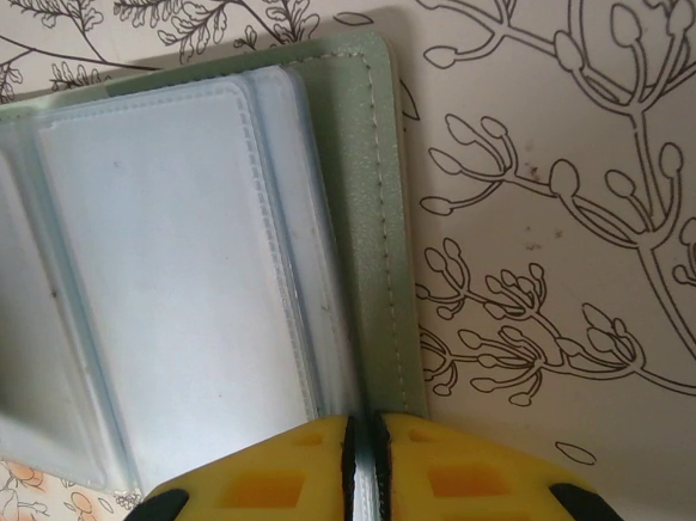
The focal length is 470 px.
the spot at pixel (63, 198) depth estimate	0.102 metres
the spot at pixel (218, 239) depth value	0.088 metres
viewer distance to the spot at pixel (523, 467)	0.067 metres
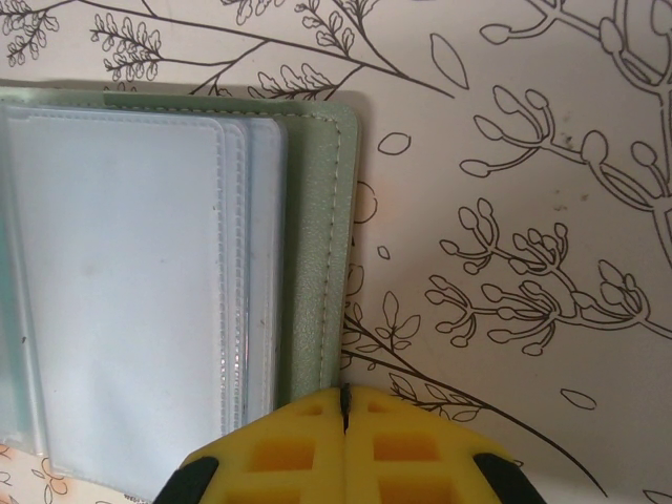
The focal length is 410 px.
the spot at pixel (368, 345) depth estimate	0.090 metres
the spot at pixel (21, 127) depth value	0.095 metres
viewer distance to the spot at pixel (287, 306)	0.087 metres
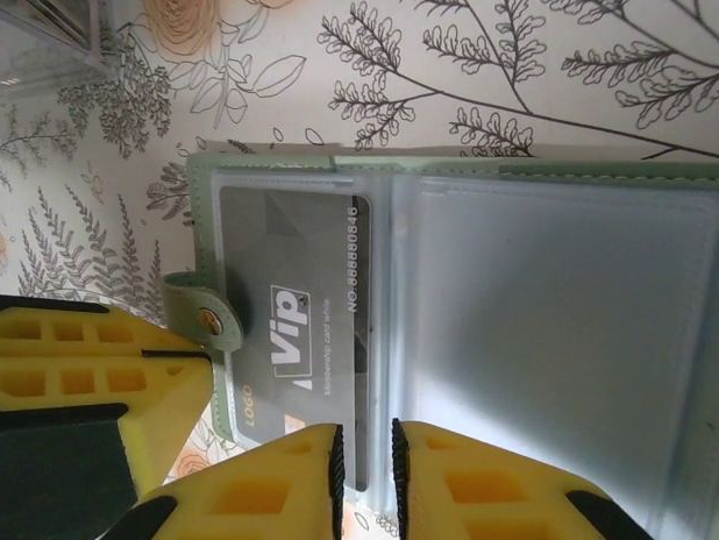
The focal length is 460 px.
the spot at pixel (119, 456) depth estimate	0.114 metres
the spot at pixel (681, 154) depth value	0.080 metres
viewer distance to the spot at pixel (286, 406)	0.144 metres
